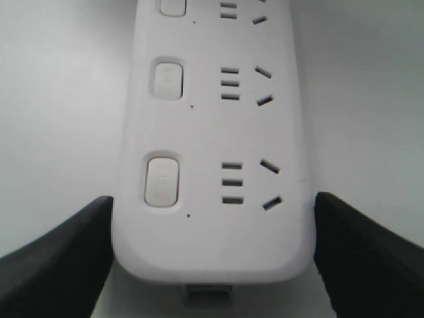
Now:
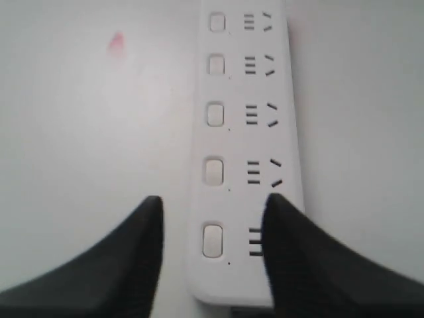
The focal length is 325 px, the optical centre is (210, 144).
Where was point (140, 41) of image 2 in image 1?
out of view
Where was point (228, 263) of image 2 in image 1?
[188, 215]
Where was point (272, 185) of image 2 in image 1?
[257, 103]
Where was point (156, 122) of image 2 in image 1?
[81, 18]
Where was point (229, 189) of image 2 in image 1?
[191, 106]
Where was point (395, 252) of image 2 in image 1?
[410, 205]
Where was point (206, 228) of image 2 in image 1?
[152, 162]
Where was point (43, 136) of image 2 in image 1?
out of view
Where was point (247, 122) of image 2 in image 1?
[220, 13]
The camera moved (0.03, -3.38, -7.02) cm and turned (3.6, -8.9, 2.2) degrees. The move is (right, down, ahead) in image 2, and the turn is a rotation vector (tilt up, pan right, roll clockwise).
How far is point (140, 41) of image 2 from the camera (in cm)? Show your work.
Match in image 1: out of view, so can't triangulate
Depth by eye ~ 28.4 cm
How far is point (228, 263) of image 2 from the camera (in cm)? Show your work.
Match in image 1: (188, 215)
Lens distortion: small
Without the rotation = (188, 215) rotated by (-3.6, 8.9, -2.2) degrees = (242, 237)
Disparity in y = 237 - 263 = -26 px
Pixels from centre = 237 - 144 = 93 px
Depth = (focal length * move down - pixels from centre * move ahead) / disparity = (325 * (-3.38) - 93 * (-7.02)) / (-26) = (-1098.5 - (-652.86)) / (-26) = -445.64 / (-26) = 17.1 cm
